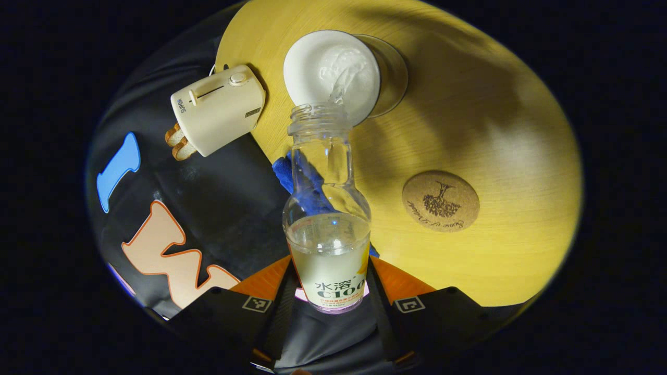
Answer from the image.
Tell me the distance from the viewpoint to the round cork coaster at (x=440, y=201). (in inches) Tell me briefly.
Maybe 5.9 inches.

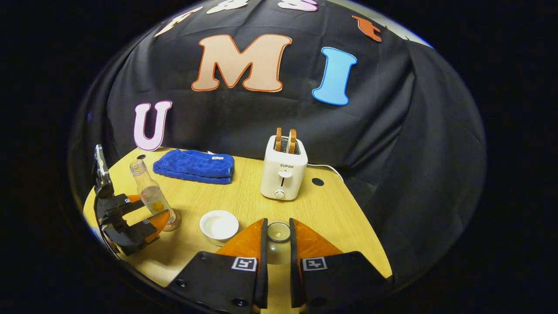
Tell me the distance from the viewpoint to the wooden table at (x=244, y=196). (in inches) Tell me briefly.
Maybe 16.9 inches.

